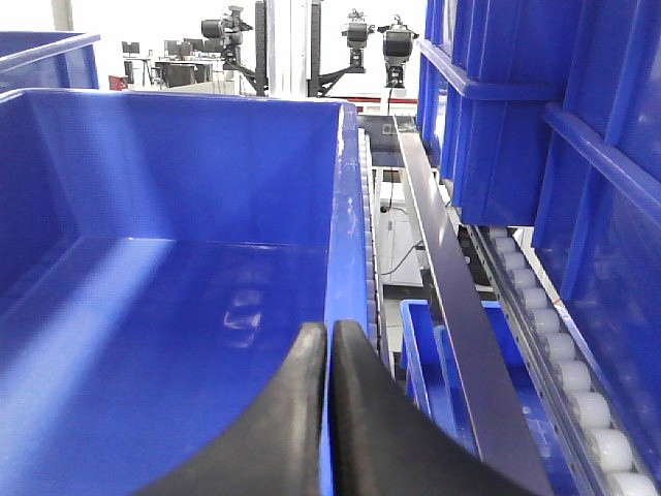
The big blue bin @ [597, 226]: nearer than 20 cm to the end effector's fingertips?
no

